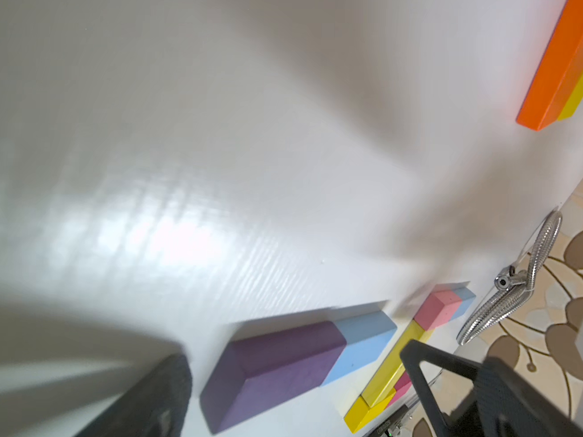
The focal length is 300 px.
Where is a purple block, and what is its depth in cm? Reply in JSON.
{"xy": [271, 366], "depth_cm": 10.9}
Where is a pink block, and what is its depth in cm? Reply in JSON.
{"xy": [443, 301], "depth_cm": 25.9}
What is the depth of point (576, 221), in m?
0.618
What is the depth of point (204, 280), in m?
0.086
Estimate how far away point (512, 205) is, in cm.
29.2
